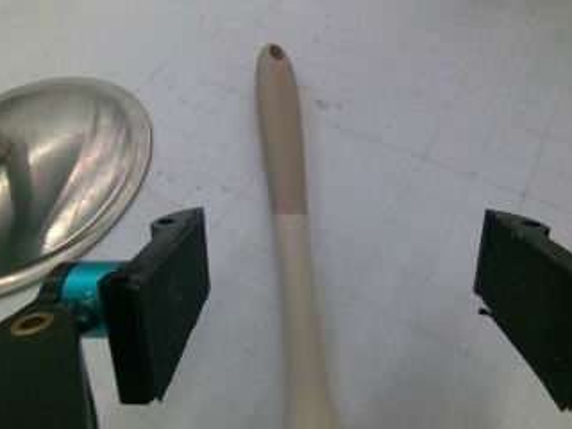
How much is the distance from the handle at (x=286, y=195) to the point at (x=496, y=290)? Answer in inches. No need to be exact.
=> 4
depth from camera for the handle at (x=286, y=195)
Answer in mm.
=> 181
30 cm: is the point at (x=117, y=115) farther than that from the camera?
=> no
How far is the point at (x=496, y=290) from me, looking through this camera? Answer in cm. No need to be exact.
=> 9
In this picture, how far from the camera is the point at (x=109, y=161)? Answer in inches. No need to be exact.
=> 8
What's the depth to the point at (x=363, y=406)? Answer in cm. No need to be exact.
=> 14
